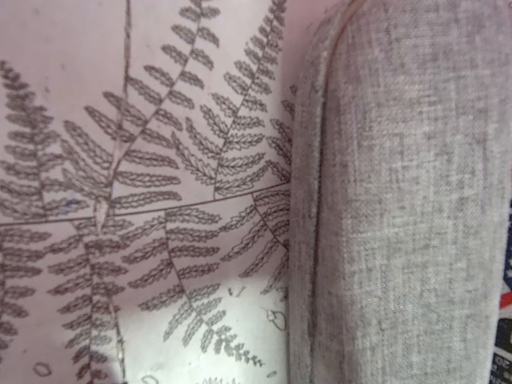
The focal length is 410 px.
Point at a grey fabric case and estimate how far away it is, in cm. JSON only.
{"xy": [404, 129], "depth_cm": 9.4}
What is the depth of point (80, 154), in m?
0.085
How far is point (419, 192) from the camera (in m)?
0.097
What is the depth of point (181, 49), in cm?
9.3
